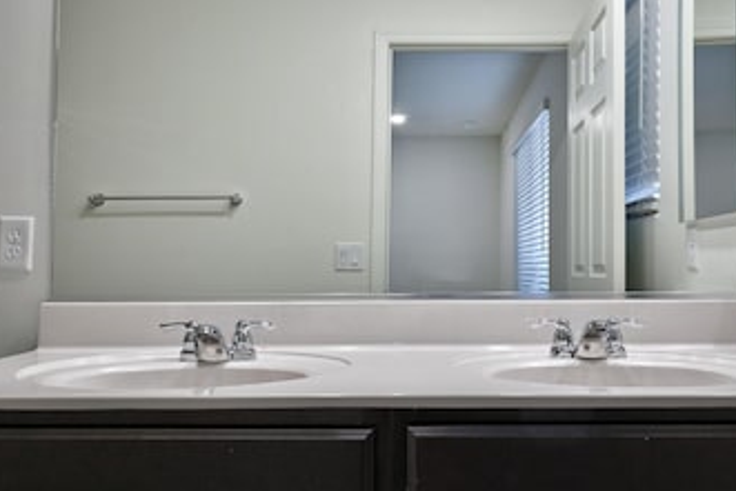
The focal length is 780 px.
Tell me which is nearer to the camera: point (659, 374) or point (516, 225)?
point (659, 374)

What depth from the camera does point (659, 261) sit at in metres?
1.64

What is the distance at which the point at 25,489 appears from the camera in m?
1.09

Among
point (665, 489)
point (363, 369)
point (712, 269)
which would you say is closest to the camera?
point (665, 489)

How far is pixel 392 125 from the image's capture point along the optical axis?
175 centimetres

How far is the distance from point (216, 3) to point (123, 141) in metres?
0.36

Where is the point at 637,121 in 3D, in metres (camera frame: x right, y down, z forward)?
(0.59, -0.27, 1.69)

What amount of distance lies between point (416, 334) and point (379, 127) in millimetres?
460

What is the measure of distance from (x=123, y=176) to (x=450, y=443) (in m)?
1.08

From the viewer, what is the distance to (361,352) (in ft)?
5.21

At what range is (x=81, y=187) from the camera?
182cm

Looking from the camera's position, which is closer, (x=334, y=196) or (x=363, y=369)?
(x=363, y=369)

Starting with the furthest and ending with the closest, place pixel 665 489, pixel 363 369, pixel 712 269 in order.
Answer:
1. pixel 712 269
2. pixel 363 369
3. pixel 665 489

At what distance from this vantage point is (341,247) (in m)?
1.73

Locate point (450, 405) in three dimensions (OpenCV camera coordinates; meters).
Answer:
(0.11, 0.22, 1.04)

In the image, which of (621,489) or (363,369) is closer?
(621,489)

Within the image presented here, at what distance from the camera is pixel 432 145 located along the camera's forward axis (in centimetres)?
173

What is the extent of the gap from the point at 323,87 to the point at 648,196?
745 mm

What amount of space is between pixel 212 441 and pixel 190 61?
1.01 metres

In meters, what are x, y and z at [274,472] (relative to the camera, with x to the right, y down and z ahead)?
(-0.12, 0.30, 1.05)

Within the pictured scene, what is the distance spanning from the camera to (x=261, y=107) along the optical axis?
179cm

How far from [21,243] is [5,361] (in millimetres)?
297

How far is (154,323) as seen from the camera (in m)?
1.72
